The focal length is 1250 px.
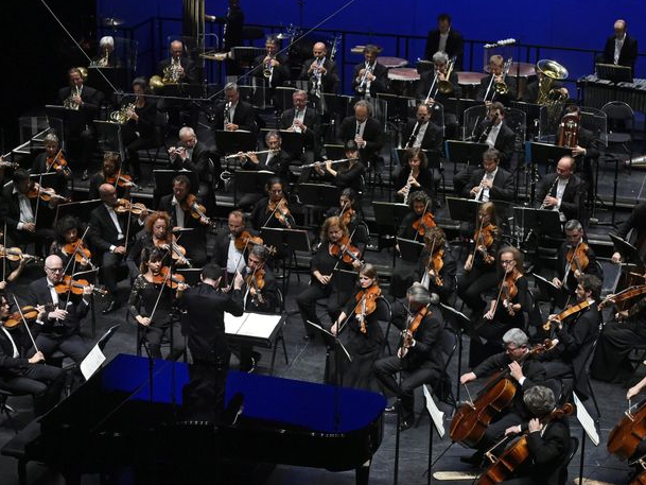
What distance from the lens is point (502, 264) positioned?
1116 centimetres

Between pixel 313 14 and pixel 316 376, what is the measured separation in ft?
25.6

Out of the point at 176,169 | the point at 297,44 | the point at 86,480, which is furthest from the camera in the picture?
the point at 297,44

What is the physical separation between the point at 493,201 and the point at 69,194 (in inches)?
190

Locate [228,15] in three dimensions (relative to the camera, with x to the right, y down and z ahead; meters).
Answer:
(-1.27, -3.05, 16.75)

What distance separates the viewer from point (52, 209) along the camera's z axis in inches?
531

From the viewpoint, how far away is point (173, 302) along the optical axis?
11.4 meters

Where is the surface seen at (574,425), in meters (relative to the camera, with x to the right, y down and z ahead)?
(2.15, 1.56, 10.74)

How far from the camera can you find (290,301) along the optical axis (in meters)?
13.1

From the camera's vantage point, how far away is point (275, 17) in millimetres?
18023

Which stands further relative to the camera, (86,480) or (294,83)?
(294,83)

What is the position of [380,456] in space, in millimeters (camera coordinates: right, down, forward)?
(469, 1757, 10252)

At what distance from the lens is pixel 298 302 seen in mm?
12130

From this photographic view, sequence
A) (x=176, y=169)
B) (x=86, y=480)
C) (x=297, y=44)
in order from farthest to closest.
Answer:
(x=297, y=44)
(x=176, y=169)
(x=86, y=480)

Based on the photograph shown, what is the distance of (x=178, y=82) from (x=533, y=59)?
4.83m

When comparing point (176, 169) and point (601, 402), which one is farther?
point (176, 169)

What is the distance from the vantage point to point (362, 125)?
1418 cm

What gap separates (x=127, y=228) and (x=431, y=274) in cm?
338

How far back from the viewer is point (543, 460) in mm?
8779

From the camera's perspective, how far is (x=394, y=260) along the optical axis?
42.2ft

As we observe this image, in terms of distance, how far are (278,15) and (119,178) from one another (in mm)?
5427

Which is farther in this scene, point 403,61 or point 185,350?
point 403,61

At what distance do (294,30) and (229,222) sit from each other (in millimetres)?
5432
